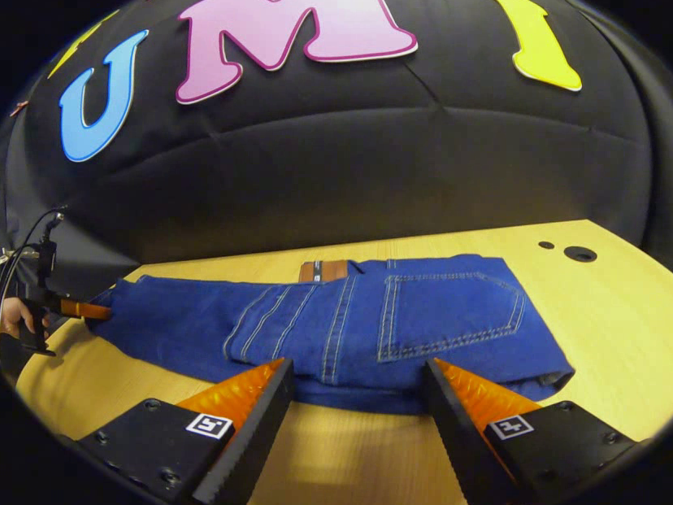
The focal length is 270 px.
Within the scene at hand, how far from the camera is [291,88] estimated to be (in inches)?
11.03

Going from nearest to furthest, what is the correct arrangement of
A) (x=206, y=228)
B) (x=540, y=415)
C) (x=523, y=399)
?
1. (x=540, y=415)
2. (x=523, y=399)
3. (x=206, y=228)

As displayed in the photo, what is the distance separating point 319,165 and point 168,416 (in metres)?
0.359

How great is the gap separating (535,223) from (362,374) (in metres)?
0.436

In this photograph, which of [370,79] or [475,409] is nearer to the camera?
[475,409]

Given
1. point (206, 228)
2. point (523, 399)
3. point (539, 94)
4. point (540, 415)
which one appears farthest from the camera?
point (206, 228)

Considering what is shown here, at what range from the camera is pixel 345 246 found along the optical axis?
1.415 ft

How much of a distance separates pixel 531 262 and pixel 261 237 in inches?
17.01

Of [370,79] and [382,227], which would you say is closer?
[370,79]

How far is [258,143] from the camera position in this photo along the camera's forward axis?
332 mm

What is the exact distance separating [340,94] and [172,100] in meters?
0.266

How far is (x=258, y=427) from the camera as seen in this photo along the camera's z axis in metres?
0.079

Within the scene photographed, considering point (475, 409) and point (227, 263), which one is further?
point (227, 263)

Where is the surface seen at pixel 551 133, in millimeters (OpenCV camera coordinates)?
(345, -223, 272)

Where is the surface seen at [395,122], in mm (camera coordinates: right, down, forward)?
(77, -200, 306)

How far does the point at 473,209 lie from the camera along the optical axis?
0.378 metres

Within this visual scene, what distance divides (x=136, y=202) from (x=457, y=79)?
2.015 feet

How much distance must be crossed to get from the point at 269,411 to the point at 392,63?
40.9 cm

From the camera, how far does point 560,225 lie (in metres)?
0.350

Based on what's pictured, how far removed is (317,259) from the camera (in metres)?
0.411

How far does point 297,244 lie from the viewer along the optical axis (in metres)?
0.451

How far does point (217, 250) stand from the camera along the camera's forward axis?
47.8 centimetres

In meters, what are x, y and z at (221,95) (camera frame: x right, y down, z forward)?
(-0.168, -0.253, 0.282)
